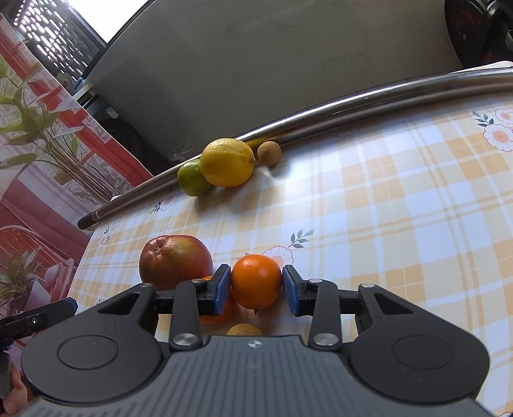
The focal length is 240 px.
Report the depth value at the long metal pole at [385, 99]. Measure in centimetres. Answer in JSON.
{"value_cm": 20.2}
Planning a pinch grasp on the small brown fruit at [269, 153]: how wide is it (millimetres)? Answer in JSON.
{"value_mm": 27}
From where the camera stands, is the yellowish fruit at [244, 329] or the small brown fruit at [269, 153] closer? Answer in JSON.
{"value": "yellowish fruit"}
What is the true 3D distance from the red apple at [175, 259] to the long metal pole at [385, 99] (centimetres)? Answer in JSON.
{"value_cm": 25.2}
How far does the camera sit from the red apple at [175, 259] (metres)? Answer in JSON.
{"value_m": 0.180}
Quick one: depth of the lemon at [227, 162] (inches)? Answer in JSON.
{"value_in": 9.5}
